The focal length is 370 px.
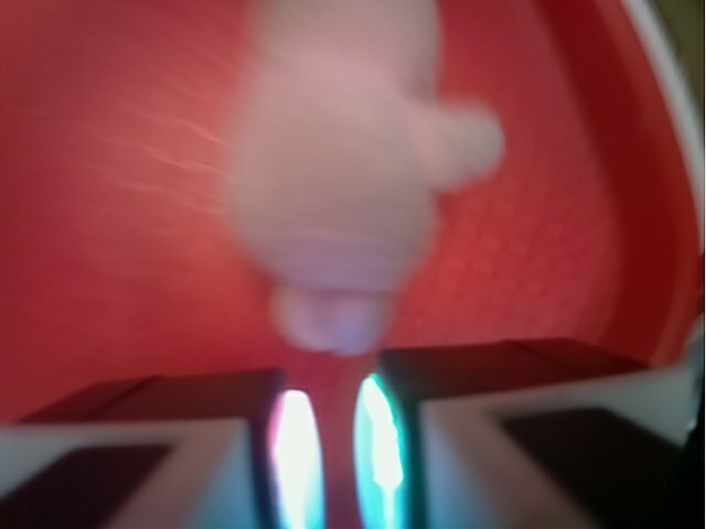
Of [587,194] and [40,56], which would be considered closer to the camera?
[40,56]

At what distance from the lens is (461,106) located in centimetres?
9.4

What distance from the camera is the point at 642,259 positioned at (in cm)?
10.2

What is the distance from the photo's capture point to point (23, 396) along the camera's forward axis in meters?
0.086

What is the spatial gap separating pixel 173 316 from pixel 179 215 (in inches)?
0.99

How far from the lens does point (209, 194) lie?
8.7 cm

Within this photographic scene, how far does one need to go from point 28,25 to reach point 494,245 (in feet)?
0.432

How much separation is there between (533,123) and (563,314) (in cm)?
5.6

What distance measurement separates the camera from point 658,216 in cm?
9.5

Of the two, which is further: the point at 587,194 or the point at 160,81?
the point at 587,194

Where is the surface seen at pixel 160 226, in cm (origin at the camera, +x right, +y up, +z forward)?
(-4.2, 1.0, 8.7)

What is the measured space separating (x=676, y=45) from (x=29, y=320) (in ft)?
0.701

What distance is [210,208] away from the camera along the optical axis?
88 mm

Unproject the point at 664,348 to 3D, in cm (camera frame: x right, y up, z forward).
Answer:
(9.4, -2.3, 9.5)

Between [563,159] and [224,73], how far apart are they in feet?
0.308

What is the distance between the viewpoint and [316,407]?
0.306 ft

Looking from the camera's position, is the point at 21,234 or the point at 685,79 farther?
the point at 685,79

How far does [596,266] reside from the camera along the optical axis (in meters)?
0.106

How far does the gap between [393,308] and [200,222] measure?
0.174 feet

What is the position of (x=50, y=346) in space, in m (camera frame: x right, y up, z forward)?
(-0.071, -0.019, 0.086)

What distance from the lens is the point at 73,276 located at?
8.5 centimetres
